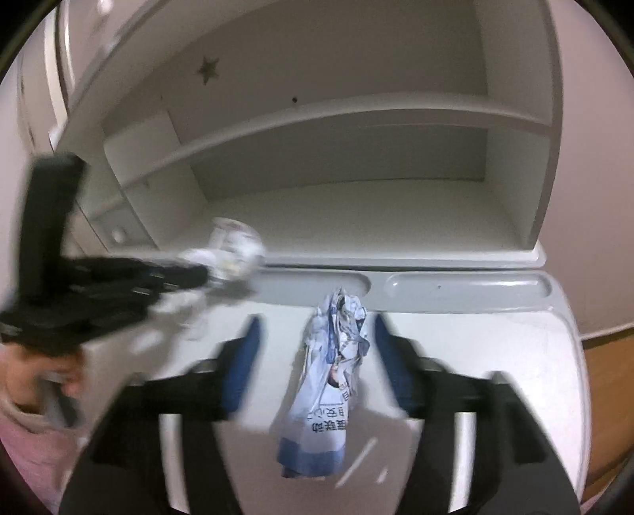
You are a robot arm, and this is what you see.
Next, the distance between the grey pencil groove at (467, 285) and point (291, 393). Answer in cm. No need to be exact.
15 centimeters

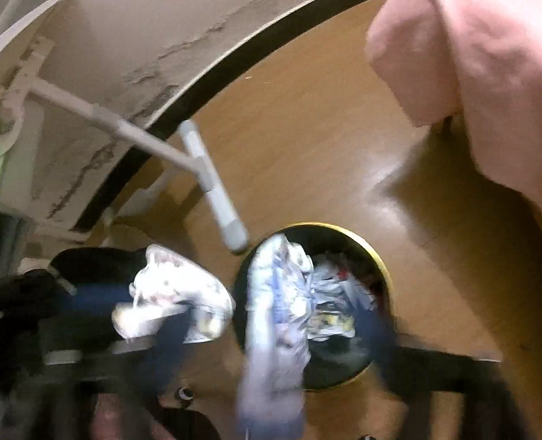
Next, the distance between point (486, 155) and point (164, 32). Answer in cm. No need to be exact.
76 centimeters

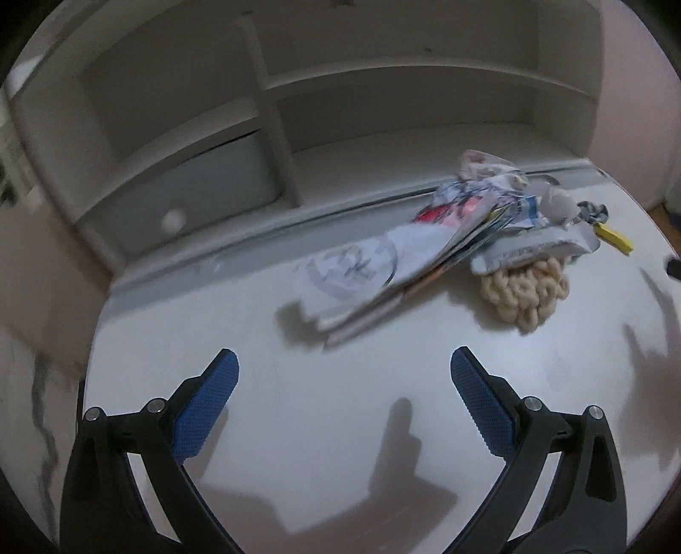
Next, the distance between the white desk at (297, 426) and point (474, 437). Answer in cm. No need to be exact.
10 centimeters

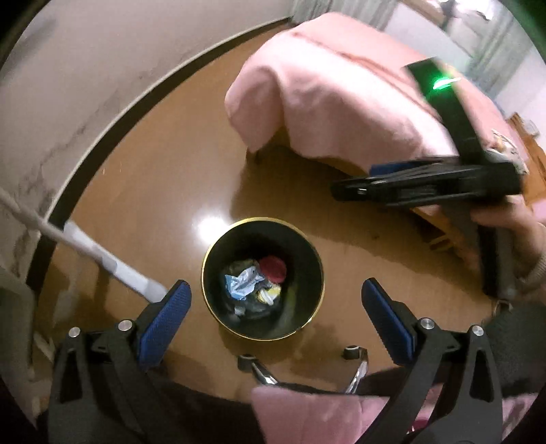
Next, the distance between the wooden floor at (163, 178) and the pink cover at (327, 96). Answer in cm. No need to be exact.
55 centimeters

